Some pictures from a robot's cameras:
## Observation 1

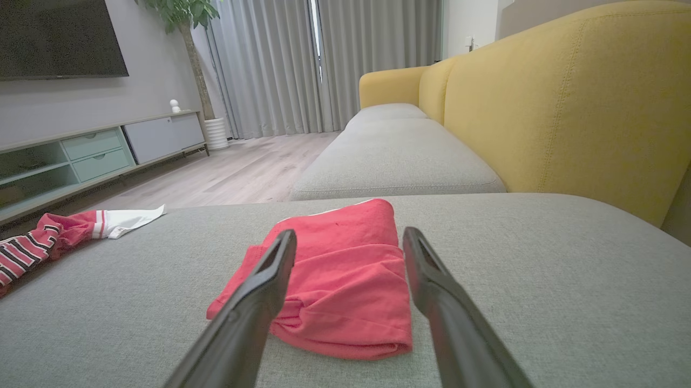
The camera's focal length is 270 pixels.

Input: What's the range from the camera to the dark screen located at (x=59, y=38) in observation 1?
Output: 5.8 feet
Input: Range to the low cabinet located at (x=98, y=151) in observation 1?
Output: 6.0 feet
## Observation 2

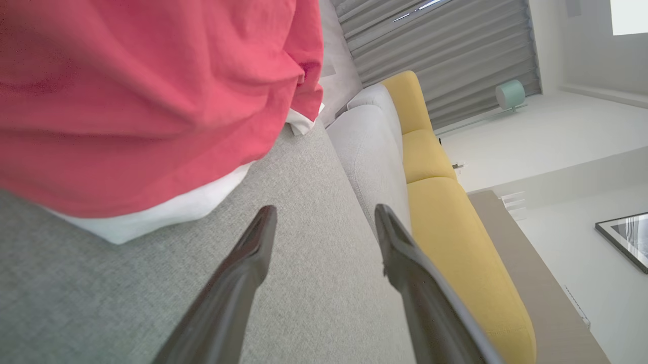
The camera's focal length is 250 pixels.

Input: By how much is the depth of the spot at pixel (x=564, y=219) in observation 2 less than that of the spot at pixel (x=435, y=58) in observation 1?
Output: 5.4 feet
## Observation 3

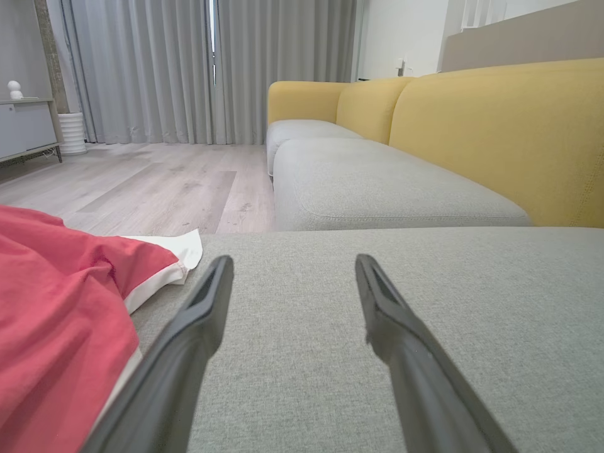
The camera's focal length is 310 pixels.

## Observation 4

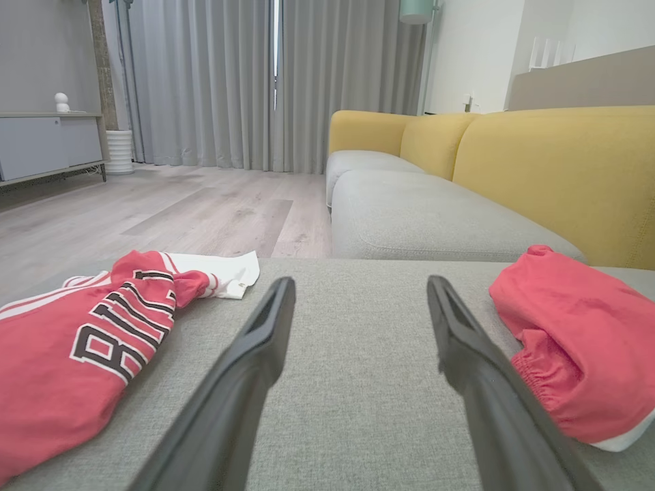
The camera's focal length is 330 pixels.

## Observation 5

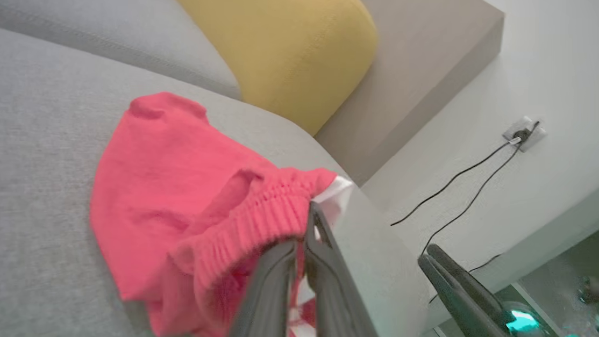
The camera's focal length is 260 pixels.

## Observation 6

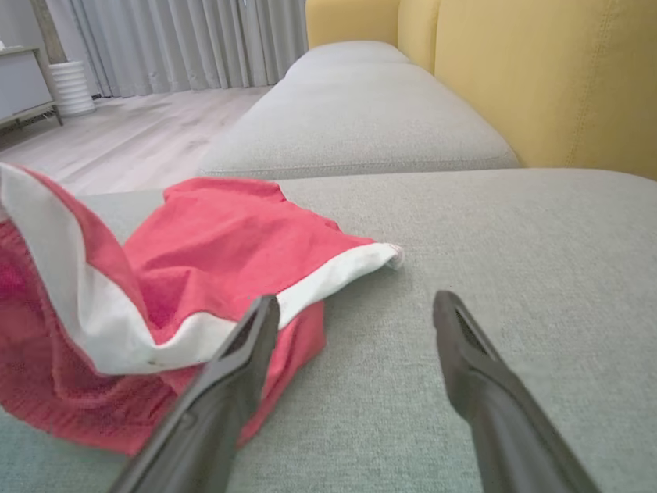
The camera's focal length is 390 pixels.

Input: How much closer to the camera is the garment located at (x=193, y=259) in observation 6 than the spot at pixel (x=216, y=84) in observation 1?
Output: 11.0 feet
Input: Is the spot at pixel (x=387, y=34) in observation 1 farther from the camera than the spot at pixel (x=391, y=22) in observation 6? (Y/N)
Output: Y
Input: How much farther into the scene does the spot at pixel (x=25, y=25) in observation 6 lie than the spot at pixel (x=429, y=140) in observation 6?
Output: 7.4 feet
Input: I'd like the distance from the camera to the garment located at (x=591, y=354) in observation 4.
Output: 0.7 feet
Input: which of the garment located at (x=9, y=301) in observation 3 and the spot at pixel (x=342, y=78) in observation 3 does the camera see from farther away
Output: the spot at pixel (x=342, y=78) in observation 3
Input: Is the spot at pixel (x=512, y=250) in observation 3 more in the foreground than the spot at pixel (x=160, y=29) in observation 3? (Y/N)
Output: Y
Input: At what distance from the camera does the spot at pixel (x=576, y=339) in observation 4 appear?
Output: 0.7 feet
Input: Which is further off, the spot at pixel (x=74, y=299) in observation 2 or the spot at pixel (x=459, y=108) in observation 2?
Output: the spot at pixel (x=459, y=108) in observation 2
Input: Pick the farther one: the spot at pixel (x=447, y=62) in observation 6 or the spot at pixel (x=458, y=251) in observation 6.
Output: the spot at pixel (x=447, y=62) in observation 6
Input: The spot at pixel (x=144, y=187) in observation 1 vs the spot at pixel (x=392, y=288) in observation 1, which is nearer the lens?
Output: the spot at pixel (x=392, y=288) in observation 1
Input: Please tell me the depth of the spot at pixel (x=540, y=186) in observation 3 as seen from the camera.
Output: 2.4 feet
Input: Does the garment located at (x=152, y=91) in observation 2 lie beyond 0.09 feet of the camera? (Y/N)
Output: Y
